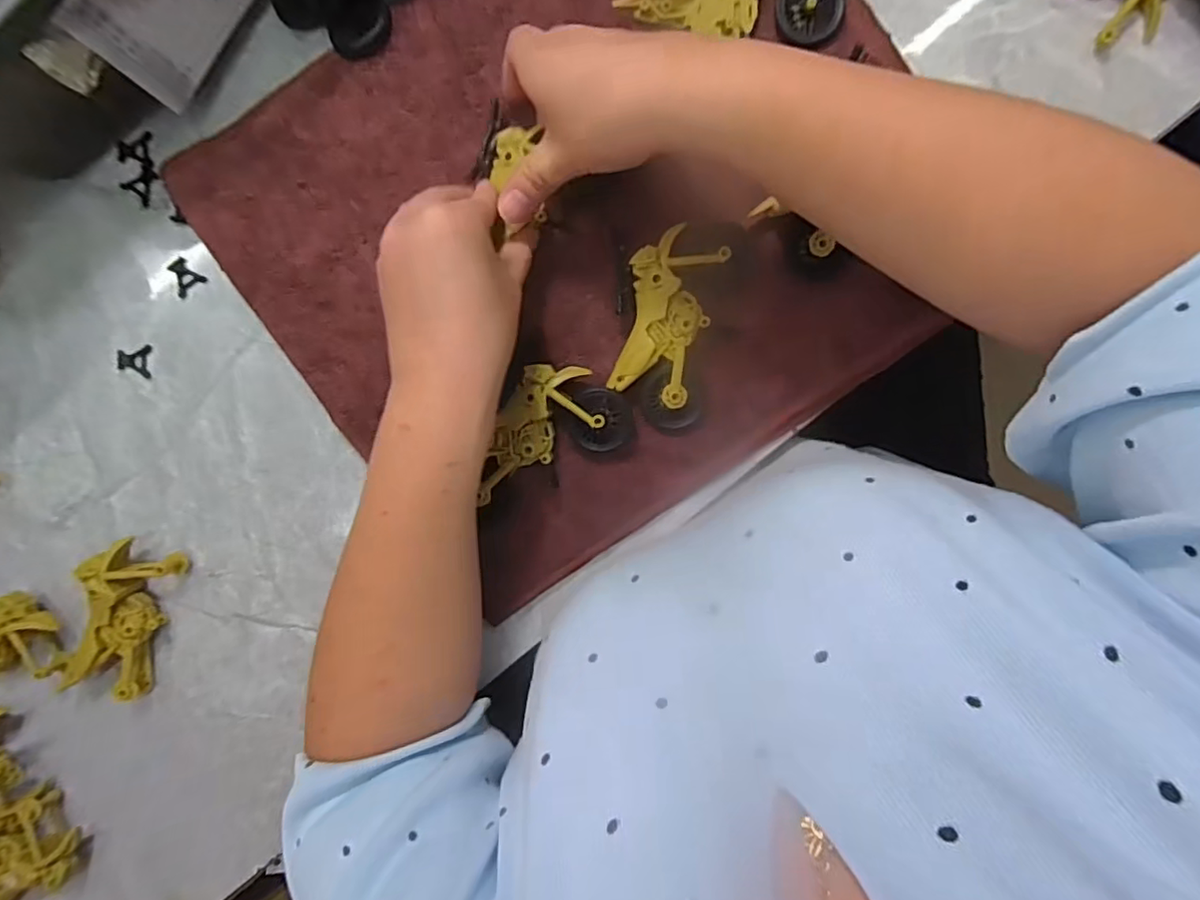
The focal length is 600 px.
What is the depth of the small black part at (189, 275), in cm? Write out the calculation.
Edges: (173, 261), (193, 287)
Physical size ≈ 2.1 cm
Apparent size = √((193 − 173)² + (287 − 261)²) = 33 px
Distance from the camera = focal length × physical size / apparent size = 600 × 2.1 / 33 = 38.2 cm
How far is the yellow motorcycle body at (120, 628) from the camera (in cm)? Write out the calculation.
Edges: (124, 538), (81, 681)
Physical size ≈ 9.4 cm
Apparent size = √((124 − 81)² + (681 − 538)²) = 149 px
Distance from the camera = focal length × physical size / apparent size = 600 × 9.4 / 149 = 37.9 cm
